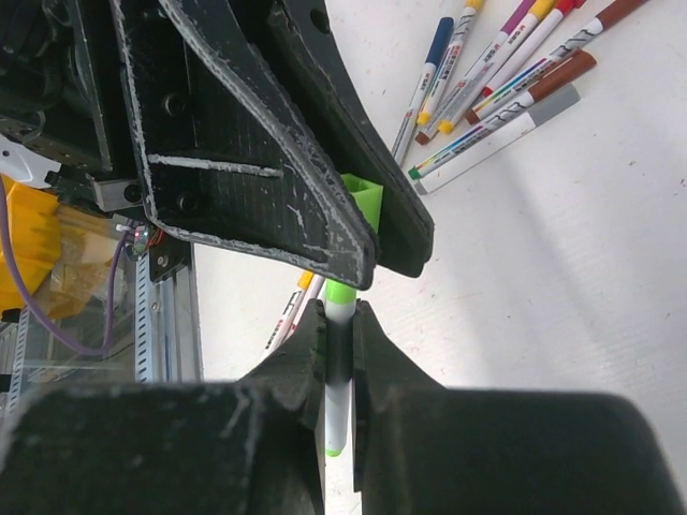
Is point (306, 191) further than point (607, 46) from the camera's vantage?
No

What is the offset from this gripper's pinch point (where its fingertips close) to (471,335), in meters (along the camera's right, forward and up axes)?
(0.085, 0.125, -0.031)

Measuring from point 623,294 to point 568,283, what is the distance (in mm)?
28

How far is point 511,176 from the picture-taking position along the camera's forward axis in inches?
11.23

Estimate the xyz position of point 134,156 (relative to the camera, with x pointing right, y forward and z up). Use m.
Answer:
(-0.070, 0.138, 0.035)

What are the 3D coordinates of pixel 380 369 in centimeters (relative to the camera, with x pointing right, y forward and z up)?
(0.7, 8.6, -2.2)

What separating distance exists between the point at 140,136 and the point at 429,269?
0.223 metres

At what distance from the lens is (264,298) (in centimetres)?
39.3

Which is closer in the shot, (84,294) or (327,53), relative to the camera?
(327,53)

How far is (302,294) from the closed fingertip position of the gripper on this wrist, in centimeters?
21.2

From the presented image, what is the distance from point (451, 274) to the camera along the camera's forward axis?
0.293 m

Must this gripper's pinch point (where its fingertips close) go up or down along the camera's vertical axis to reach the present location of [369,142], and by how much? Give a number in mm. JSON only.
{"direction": "up", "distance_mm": 49}

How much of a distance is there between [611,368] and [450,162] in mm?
166

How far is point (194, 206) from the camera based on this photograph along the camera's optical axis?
136mm

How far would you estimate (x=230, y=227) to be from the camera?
0.129 m

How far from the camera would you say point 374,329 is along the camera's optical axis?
4.47 inches

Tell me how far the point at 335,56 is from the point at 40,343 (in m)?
0.802

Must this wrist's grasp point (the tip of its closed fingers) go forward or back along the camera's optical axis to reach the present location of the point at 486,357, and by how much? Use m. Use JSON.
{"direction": "forward", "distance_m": 0.115}

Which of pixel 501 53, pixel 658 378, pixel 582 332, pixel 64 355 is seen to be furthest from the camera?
pixel 64 355

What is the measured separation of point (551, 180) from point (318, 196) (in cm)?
22.5

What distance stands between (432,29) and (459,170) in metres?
0.145

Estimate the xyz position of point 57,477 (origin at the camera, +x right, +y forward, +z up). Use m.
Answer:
(-0.021, 0.030, -0.016)

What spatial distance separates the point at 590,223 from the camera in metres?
0.249

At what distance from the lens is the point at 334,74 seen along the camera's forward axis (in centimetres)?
12.0

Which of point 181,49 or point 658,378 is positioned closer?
point 181,49

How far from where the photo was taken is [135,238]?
56.2cm

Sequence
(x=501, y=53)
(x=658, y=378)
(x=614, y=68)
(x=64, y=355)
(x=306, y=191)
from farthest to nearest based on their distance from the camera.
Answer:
(x=64, y=355) → (x=501, y=53) → (x=614, y=68) → (x=658, y=378) → (x=306, y=191)
